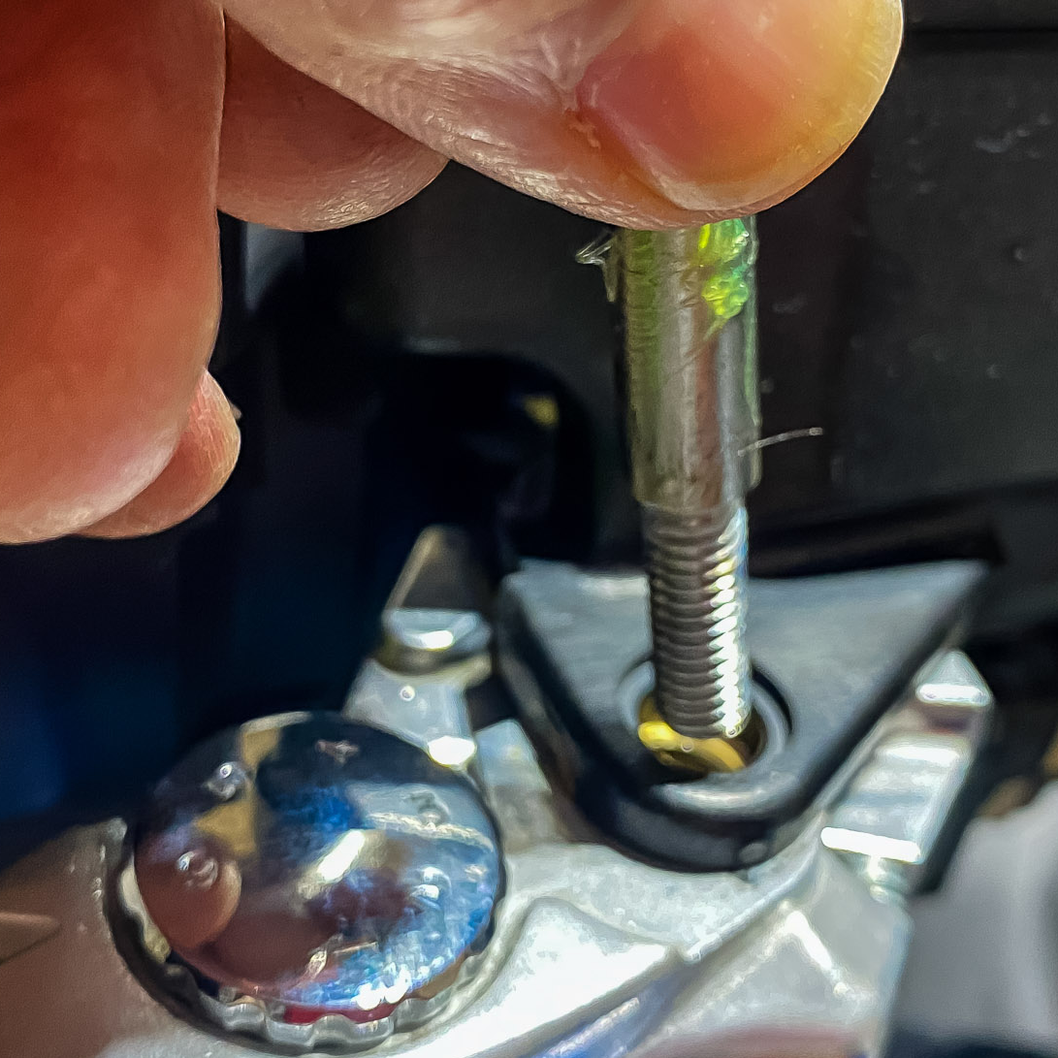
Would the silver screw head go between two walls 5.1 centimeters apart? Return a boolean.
True
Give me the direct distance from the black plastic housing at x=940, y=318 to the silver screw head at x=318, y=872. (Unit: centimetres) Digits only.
5.7
